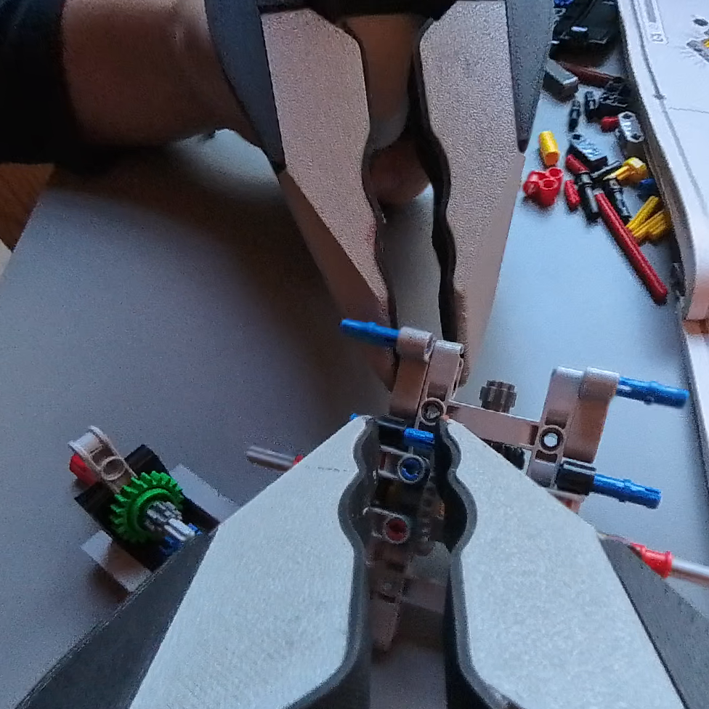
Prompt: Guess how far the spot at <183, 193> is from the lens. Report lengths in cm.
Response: About 32.1 cm.

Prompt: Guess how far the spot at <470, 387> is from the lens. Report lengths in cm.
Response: About 21.0 cm.

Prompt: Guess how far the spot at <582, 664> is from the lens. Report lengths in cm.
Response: About 6.5 cm.

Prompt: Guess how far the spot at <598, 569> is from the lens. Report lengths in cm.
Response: About 8.1 cm.

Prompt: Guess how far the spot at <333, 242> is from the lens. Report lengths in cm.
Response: About 16.8 cm.

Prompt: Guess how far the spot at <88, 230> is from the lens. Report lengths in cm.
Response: About 31.4 cm.

